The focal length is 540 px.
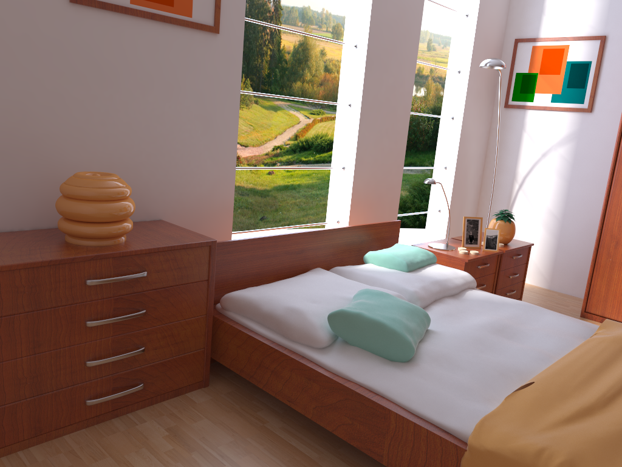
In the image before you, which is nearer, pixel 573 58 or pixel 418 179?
pixel 573 58

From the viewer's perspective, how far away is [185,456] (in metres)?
1.76

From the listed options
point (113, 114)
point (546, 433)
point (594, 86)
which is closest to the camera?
point (546, 433)

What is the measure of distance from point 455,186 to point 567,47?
1.26 metres

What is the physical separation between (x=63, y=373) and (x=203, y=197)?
3.34 feet

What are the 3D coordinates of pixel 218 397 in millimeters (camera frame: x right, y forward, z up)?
(-369, 2144, -652)

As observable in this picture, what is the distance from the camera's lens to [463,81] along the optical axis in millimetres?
3974

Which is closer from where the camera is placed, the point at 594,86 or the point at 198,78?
the point at 198,78

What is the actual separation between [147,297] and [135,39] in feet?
3.33

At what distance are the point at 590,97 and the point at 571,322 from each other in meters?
2.08

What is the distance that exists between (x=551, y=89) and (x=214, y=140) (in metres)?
2.75

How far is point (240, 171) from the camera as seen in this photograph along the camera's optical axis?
5.17m

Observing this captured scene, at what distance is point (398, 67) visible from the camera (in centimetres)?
334

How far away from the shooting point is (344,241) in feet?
9.56

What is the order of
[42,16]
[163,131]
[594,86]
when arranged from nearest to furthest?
[42,16] → [163,131] → [594,86]

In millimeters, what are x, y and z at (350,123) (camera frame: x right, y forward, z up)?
(235, 3228, 657)

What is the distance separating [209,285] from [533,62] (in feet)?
10.5

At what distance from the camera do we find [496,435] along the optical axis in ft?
4.74

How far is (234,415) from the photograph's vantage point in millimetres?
2026

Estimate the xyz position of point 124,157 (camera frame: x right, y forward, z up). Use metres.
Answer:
(-0.76, 2.19, 0.31)

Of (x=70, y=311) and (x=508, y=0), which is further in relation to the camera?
(x=508, y=0)

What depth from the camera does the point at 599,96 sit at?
3772 mm

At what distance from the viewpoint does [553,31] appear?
3943 millimetres
